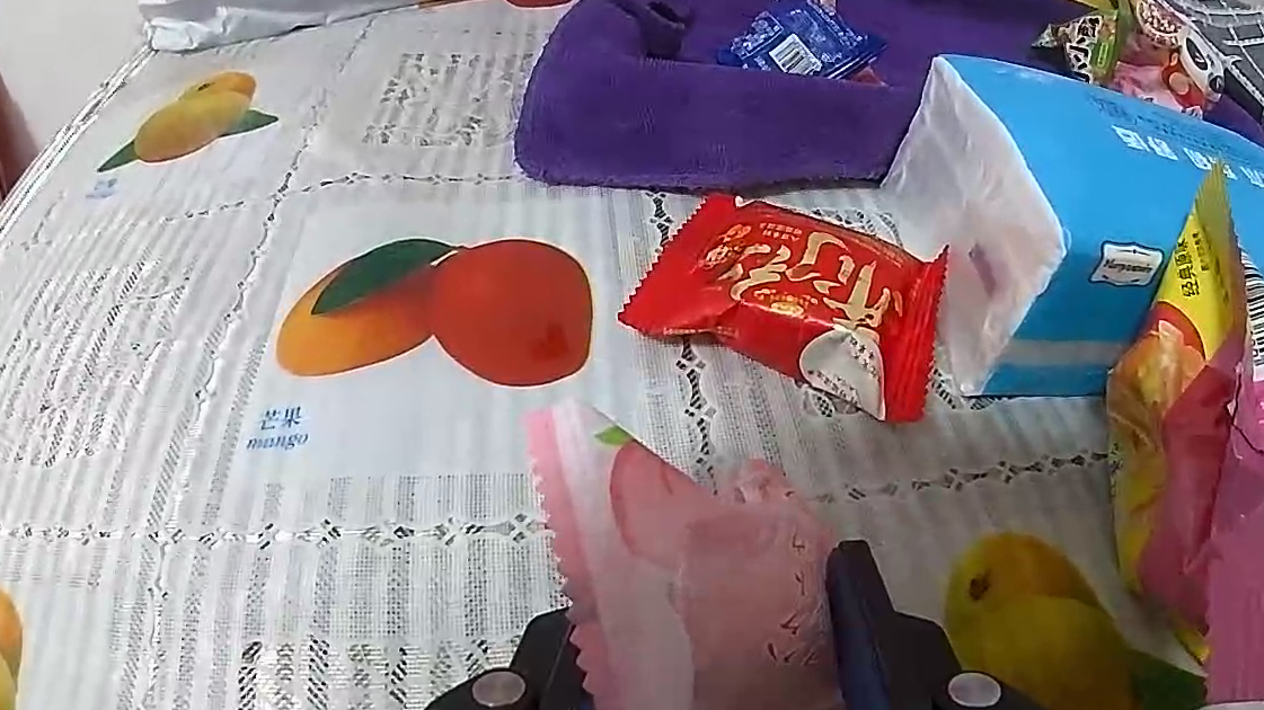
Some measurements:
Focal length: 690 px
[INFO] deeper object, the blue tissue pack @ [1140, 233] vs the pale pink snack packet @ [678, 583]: blue tissue pack
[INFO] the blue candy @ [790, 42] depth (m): 0.233
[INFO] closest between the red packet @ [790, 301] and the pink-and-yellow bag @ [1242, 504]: pink-and-yellow bag
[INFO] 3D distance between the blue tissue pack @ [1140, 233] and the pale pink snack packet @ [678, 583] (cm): 12.2
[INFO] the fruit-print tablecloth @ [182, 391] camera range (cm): 13.4
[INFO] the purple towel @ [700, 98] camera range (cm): 18.7
